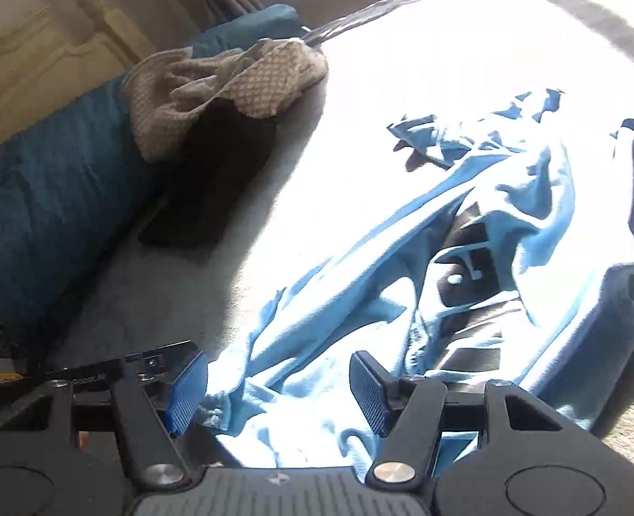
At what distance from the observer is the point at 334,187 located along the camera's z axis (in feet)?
1.405

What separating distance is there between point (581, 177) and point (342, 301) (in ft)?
0.718

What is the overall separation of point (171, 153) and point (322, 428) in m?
0.545

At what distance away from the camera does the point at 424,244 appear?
0.949 ft

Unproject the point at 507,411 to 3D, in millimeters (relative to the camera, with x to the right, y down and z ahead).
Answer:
(43, 34, 77)

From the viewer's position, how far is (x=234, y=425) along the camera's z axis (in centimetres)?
28.3

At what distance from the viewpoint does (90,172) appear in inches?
25.57

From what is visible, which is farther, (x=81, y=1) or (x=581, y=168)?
(x=81, y=1)

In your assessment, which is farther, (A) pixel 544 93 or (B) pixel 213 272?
(B) pixel 213 272

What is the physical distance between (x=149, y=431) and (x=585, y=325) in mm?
213

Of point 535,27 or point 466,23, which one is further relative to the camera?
point 466,23

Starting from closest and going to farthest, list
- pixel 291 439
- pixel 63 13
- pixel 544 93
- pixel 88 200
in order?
pixel 291 439 < pixel 544 93 < pixel 88 200 < pixel 63 13

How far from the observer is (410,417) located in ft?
0.258

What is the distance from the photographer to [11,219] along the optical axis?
56.6cm

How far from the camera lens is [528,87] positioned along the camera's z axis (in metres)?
0.364

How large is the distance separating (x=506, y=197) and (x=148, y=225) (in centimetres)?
54.9

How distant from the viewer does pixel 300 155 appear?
0.526 meters

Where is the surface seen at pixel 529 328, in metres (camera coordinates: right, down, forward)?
(0.134, 0.043, 0.220)

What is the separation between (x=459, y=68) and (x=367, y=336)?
38.8cm

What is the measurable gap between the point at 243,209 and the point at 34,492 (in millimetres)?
482

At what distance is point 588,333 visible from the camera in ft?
0.588

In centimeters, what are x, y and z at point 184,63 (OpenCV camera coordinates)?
(-27.0, -41.2, 73.3)

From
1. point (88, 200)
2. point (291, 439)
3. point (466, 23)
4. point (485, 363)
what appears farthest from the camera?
point (88, 200)
